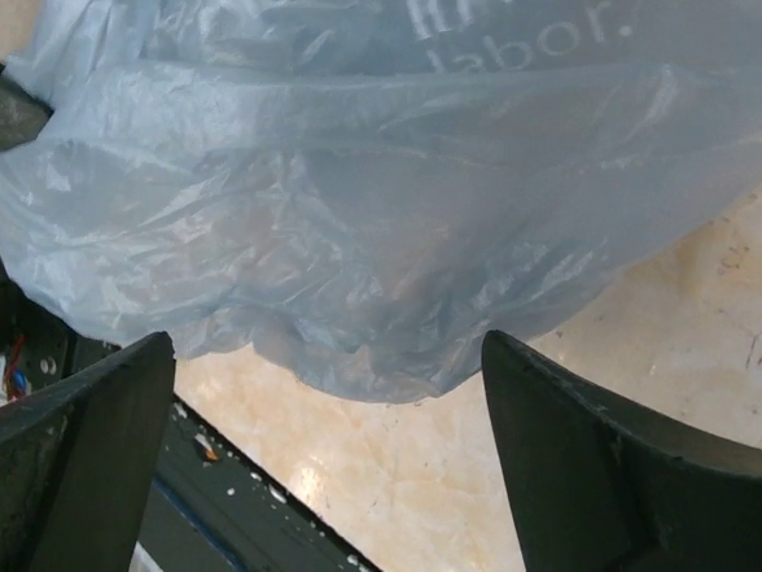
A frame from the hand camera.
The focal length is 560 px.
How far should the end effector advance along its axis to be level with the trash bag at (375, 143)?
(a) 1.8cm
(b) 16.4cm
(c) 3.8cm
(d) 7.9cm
c

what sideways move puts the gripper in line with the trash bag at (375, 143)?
1.3cm right.

